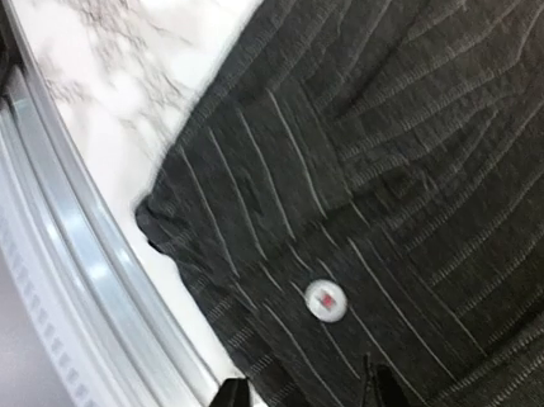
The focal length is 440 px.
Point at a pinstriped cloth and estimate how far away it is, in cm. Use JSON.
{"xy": [448, 124], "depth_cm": 11.1}
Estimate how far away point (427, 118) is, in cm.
11.4
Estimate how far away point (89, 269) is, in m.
0.208
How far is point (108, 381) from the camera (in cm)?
20.4
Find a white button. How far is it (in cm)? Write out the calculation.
Pixel: (327, 302)
Edge pixels: (310, 284), (342, 316)
Apparent span = sqrt((342 - 310)**2 + (316 - 284)**2) = 45 px
Physical span ~ 1.3 cm
Depth = focal length * physical span / apparent span = 440 * 1.3 / 45 = 12.7 cm
